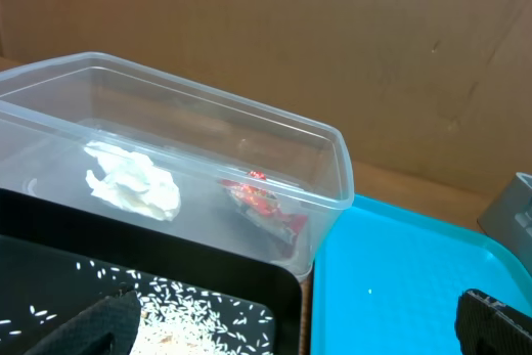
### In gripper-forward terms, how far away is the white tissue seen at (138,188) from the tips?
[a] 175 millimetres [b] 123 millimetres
[a] 175 millimetres

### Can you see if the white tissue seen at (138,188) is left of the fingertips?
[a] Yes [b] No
[a] Yes

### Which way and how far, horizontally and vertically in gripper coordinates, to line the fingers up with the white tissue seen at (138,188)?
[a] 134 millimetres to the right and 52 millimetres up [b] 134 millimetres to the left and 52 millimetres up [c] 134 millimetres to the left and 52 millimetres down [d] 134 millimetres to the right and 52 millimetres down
[c] 134 millimetres to the left and 52 millimetres down

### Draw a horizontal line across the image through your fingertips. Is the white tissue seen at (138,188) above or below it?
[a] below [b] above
[b] above

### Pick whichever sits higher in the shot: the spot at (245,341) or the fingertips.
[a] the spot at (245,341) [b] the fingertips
[b] the fingertips

